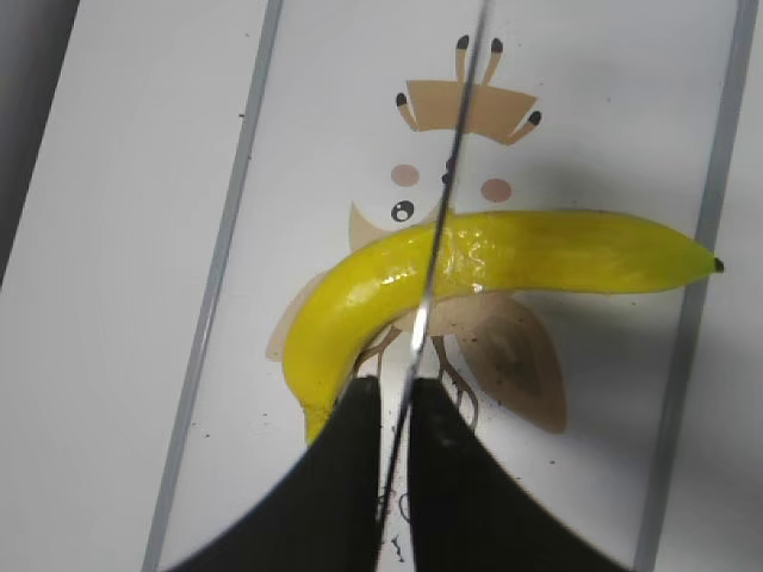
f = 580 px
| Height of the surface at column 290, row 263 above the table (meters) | 0.000 |
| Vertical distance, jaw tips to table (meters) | 0.151 |
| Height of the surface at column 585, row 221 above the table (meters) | 0.031 |
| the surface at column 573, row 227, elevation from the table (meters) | 0.033 |
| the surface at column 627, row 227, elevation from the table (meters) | 0.031 |
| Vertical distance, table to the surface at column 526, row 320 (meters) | 0.000 |
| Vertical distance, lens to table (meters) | 0.271 |
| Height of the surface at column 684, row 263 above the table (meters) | 0.030 |
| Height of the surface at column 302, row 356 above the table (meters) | 0.031 |
